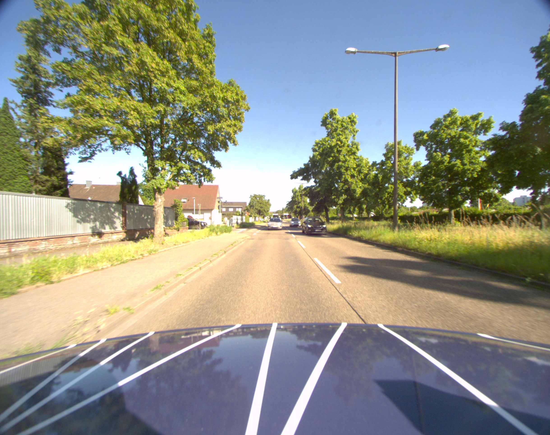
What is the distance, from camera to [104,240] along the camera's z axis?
415 inches

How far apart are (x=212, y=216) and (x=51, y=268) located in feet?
106

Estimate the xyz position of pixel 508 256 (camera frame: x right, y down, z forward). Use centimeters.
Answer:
(619, 105, 539)

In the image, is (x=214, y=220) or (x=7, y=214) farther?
(x=214, y=220)

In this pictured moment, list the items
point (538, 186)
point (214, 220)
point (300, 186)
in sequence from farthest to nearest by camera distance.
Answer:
point (300, 186) → point (214, 220) → point (538, 186)

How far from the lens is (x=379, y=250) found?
10.1 m

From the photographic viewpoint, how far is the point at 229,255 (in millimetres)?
9466

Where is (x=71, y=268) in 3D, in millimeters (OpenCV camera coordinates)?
(-5489, 1392, 5534)

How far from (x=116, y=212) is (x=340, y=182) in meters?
19.9

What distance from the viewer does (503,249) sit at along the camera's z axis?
19.1ft

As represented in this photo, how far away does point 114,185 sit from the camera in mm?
38052

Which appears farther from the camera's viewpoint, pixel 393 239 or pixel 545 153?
pixel 545 153

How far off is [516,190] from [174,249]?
78.1ft

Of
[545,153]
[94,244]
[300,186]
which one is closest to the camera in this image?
[94,244]

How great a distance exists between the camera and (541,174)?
14.7 meters

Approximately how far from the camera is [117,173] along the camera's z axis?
43.0 ft

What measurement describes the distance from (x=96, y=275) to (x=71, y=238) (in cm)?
538

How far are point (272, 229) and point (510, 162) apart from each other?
2158cm

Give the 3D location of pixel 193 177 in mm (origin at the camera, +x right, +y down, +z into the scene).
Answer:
(-4682, -2301, 11888)

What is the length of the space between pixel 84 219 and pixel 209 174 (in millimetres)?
6043

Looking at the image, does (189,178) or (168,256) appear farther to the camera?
(189,178)

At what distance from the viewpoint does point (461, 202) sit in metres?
23.4

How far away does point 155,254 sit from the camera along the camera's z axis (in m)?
8.26
